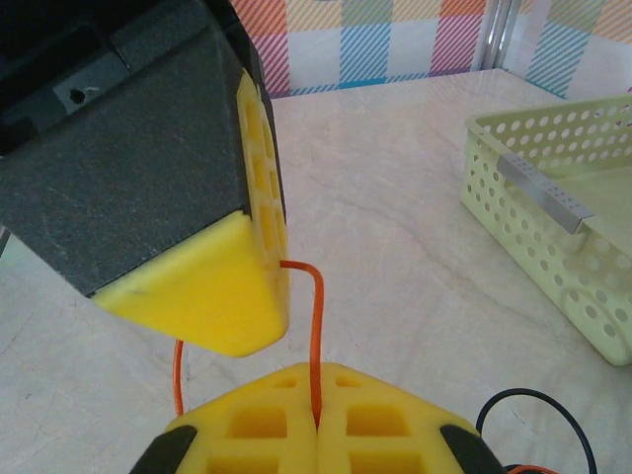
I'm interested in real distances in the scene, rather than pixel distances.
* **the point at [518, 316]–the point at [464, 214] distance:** 5 in
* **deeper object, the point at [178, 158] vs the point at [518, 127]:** the point at [518, 127]
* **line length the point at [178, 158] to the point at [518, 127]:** 14 in
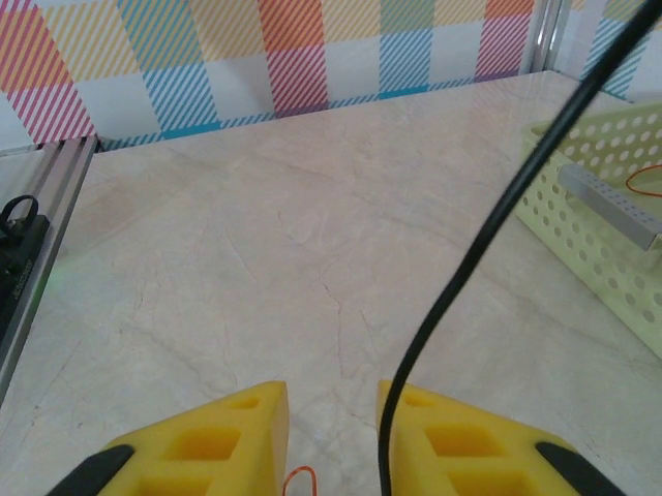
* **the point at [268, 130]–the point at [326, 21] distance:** 7 in
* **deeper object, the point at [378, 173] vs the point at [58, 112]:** the point at [58, 112]
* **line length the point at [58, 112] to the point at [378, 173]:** 18 in
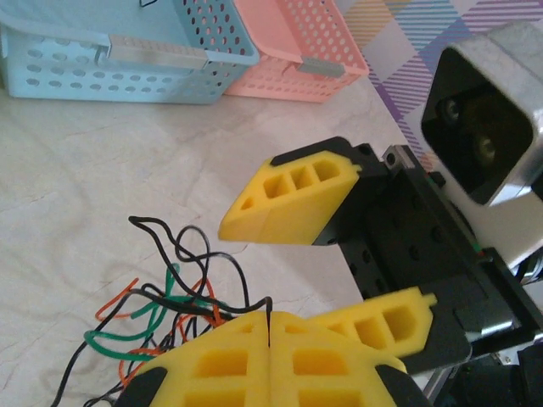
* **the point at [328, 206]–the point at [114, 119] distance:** 9 in
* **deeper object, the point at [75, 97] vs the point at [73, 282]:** the point at [75, 97]
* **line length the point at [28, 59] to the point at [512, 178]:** 11 in
